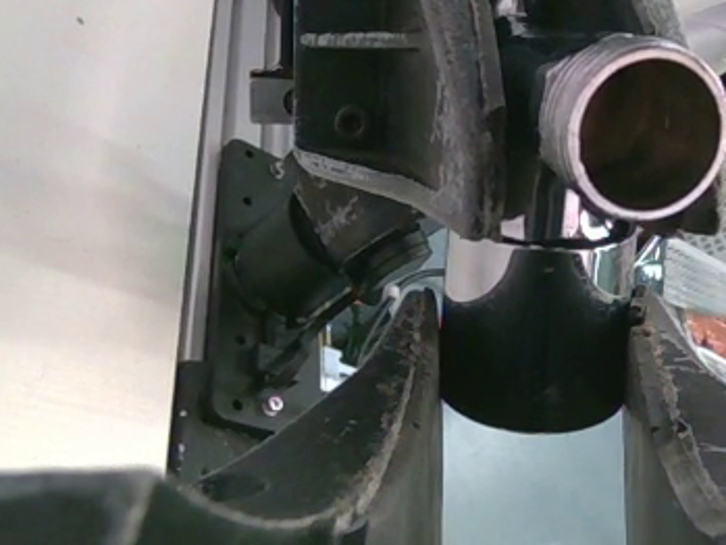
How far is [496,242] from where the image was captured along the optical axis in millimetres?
123

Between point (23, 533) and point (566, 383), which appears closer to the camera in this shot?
point (23, 533)

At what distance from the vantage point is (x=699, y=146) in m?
0.10

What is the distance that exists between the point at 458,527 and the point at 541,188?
0.48 m

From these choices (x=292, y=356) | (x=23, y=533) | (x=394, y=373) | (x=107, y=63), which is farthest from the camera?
(x=107, y=63)

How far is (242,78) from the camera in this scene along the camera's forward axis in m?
0.65

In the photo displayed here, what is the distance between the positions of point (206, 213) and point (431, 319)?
1.474ft

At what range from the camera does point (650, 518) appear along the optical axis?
97 millimetres

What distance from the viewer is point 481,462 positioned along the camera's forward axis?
0.61 metres

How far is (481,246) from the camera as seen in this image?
0.412ft

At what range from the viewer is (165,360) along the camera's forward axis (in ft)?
1.64

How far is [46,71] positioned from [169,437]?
0.725 ft

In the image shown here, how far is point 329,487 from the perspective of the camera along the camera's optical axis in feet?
0.25

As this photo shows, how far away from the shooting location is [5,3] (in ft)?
1.81

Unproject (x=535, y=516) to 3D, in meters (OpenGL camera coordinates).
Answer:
(0.120, -0.169, -0.619)

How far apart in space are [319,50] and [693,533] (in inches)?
4.53

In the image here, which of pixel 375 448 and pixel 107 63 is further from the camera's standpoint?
pixel 107 63

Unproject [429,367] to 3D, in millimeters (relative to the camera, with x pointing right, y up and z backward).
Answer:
(9, -12, -112)

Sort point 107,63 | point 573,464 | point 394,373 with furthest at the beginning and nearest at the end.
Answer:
point 573,464 → point 107,63 → point 394,373

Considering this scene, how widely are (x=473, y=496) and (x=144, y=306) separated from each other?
24.0 centimetres

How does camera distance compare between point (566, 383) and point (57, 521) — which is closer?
point (57, 521)

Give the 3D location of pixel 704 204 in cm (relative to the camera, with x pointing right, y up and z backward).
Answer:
(4.2, 0.8, -10.6)

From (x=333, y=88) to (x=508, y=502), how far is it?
49.8cm
